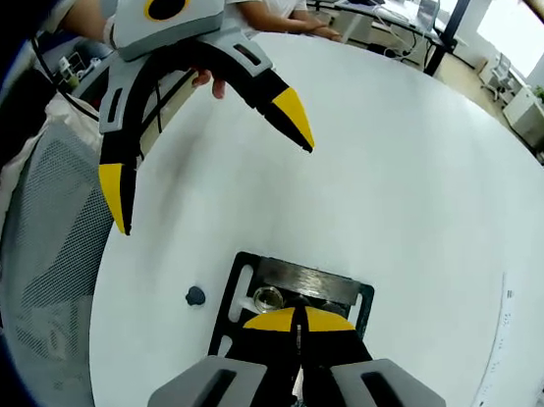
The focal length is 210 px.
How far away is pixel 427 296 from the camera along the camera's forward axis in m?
0.163

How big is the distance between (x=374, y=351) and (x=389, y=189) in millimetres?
183

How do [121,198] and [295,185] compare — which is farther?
[295,185]

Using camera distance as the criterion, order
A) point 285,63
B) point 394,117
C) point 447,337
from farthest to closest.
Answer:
1. point 285,63
2. point 394,117
3. point 447,337

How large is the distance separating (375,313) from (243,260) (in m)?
0.142

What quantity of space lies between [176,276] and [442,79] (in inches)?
112.96

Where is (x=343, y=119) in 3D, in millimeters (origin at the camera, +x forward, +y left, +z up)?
(262, -97, 120)

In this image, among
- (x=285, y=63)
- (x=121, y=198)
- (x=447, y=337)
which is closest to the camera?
(x=121, y=198)

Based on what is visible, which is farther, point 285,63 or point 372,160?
point 285,63

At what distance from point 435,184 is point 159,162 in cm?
37.5

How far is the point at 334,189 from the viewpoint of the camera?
0.220m

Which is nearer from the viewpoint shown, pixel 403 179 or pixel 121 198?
pixel 121 198

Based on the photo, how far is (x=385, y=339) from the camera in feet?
0.500

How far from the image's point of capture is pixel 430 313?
155mm

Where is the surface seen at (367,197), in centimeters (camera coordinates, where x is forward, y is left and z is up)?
(21.4, -10.6, 0.7)

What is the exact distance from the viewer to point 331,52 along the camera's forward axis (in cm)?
35.2

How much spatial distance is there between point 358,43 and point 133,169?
254.3 cm

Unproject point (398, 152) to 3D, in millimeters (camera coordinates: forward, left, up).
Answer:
(237, -168, 71)

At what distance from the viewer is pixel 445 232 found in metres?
0.189

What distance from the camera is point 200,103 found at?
292mm

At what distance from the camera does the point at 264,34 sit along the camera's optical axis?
403 millimetres

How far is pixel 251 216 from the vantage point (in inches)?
8.40

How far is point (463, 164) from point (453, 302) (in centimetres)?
22.4
